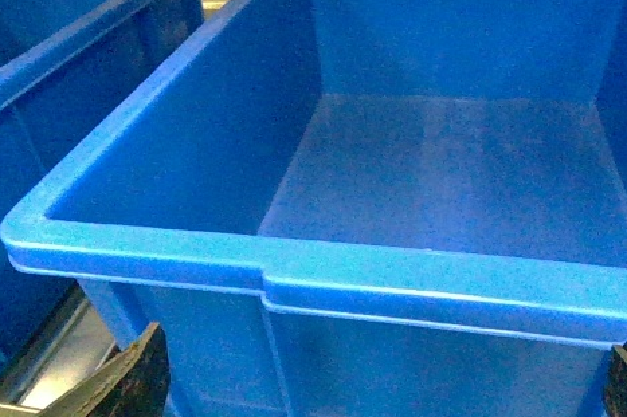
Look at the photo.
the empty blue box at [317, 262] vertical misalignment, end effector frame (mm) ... down: 24
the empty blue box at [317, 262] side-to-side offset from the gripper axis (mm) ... left: 16
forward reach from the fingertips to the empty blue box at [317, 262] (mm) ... 69
